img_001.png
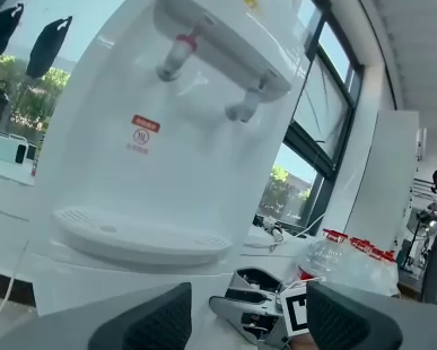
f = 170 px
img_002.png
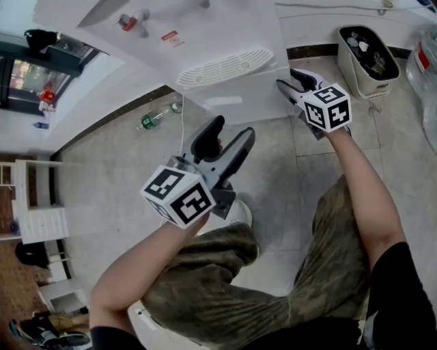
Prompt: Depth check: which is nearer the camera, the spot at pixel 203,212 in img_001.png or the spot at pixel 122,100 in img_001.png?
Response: The spot at pixel 122,100 in img_001.png.

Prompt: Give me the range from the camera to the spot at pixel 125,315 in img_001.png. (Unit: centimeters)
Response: About 3.8 cm.

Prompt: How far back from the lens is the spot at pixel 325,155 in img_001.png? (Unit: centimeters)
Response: About 132.7 cm.

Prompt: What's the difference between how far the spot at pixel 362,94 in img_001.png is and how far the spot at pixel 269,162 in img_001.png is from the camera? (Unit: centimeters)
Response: About 118.5 cm.

